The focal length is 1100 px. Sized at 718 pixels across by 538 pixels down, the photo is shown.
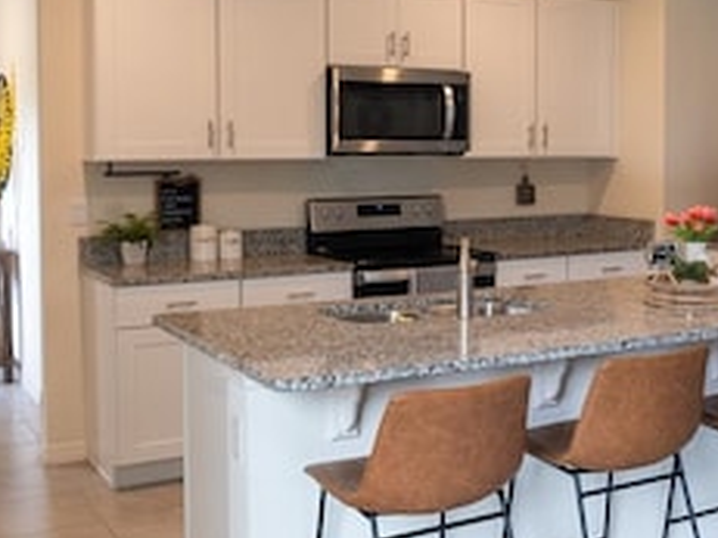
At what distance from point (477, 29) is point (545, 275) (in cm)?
132

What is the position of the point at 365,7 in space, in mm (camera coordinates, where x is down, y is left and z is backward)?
(-1268, -43, -5302)

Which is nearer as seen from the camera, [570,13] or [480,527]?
[480,527]

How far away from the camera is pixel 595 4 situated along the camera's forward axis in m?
5.83

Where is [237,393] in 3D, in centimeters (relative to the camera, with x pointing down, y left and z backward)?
(32, 30, -304)

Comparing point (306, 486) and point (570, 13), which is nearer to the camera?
point (306, 486)

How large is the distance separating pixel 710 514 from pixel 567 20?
304 centimetres

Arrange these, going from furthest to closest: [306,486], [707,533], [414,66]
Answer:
[414,66] > [707,533] > [306,486]

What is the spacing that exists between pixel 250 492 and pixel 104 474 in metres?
2.14

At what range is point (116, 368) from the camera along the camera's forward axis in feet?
15.8

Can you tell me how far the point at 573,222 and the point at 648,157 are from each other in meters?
0.67

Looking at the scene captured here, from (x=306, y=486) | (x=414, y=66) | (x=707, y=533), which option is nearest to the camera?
(x=306, y=486)

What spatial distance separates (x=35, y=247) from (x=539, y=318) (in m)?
2.95

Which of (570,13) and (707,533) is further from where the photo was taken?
(570,13)

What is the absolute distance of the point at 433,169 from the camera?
5927mm

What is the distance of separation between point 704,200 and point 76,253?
3.24 m

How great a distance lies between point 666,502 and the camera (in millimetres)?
3633

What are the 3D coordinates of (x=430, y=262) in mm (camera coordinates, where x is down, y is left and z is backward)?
(-34, -352, -5176)

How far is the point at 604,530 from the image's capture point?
11.5ft

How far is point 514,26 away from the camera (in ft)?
18.6

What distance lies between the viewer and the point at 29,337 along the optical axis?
6.36 metres

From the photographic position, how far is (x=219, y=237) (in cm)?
527

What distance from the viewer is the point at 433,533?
3177mm
